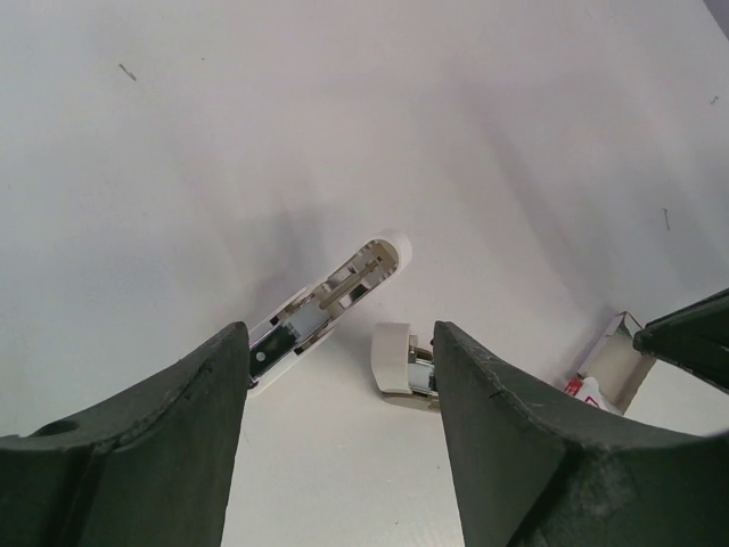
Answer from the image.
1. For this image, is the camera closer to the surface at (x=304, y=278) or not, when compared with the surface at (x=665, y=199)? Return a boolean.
True
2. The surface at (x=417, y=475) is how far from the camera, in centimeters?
Roughly 26.1 cm.
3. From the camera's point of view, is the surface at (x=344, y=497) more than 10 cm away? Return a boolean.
True
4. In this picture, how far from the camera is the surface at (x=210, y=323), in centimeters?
About 24.4 cm.
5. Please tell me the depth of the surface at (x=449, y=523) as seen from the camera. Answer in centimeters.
It's about 26.1 cm away.
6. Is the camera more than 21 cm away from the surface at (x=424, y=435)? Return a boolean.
True
